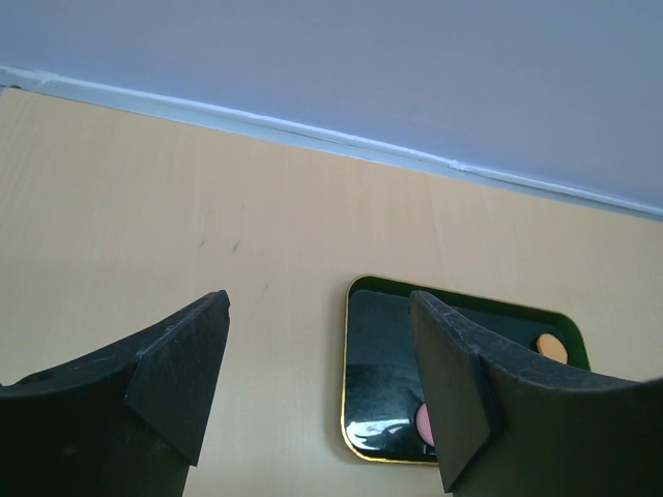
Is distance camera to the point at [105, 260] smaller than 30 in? yes
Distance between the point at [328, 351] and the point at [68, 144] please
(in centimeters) ~34.2 cm
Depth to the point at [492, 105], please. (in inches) ~20.2 in
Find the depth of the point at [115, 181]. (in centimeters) ~41.2 cm
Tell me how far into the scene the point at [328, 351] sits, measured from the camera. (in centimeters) ~40.2 cm
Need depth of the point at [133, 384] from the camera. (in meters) ~0.080 m
